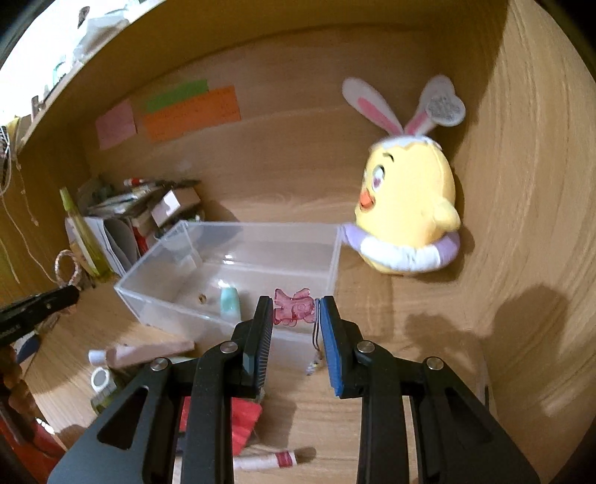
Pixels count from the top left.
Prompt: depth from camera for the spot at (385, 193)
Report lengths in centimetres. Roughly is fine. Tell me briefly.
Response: The distance from the camera to the spot at (385, 193) is 23 centimetres.

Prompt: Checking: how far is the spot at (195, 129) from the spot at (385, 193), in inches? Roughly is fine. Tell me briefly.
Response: distance from the spot at (195, 129) to the spot at (385, 193) is roughly 13 inches

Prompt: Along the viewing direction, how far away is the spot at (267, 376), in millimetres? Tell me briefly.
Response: From the lens, the spot at (267, 376) is about 204 millimetres away.

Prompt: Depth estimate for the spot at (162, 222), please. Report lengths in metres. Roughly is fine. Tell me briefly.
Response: The spot at (162, 222) has a depth from the camera of 0.37 metres.

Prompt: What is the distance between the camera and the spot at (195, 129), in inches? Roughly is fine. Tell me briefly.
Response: The spot at (195, 129) has a depth from the camera of 14 inches.

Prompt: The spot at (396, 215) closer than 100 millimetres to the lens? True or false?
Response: False.

